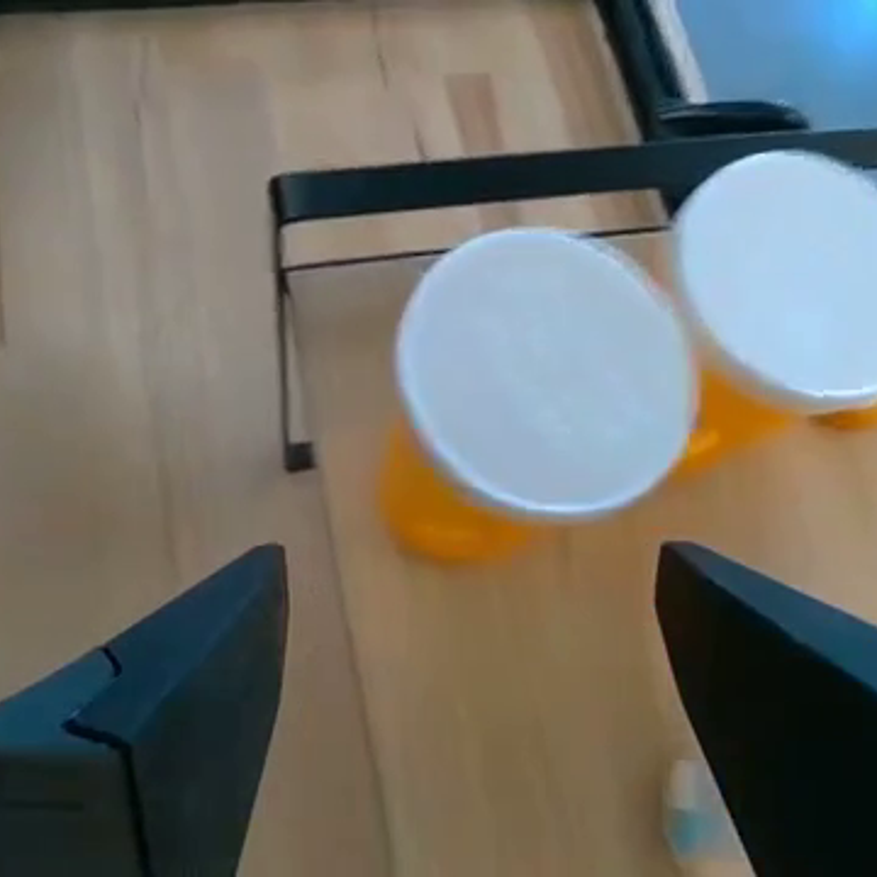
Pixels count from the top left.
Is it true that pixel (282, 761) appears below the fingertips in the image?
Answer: Yes.
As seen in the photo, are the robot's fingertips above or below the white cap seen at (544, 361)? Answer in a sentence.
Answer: The robot's fingertips appear below the white cap seen at (544, 361) in the photo.
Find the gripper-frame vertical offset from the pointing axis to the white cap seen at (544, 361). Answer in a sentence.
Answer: It's 26 mm up in the gripper's frame.
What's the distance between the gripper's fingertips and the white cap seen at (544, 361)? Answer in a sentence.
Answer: I estimate 32 mm.
